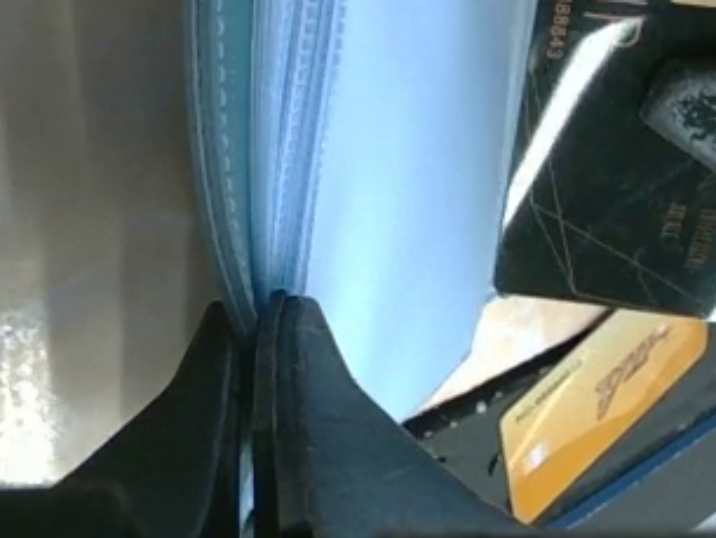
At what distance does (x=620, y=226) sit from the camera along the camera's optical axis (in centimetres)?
20.4

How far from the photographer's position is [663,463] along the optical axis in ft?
1.100

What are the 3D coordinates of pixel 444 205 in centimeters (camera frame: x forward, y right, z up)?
(17.0, 1.4, 1.1)

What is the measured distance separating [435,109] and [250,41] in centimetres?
3.9

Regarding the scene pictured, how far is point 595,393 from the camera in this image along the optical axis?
0.937ft

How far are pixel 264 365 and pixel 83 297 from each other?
0.045m

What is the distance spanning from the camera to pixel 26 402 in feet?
0.505

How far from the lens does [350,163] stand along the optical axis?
0.457 feet

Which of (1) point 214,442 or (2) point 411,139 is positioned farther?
(2) point 411,139

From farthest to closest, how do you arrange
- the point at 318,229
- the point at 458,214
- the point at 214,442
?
the point at 458,214, the point at 318,229, the point at 214,442

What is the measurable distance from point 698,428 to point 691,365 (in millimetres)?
35

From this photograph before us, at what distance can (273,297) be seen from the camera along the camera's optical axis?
13.9 centimetres

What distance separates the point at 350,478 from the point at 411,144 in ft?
0.244

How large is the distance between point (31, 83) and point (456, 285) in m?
0.089

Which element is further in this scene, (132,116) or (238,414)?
(132,116)

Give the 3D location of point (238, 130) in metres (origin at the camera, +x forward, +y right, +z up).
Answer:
(0.125, -0.015, 0.017)

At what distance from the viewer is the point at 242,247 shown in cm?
13.3

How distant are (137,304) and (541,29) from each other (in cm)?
8.8

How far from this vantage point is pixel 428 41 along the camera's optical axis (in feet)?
0.465

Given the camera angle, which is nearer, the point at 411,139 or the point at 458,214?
the point at 411,139

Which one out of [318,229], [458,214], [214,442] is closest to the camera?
[214,442]

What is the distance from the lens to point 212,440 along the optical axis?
3.68 inches

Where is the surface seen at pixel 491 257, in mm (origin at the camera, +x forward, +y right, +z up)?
(202, 26, 3)
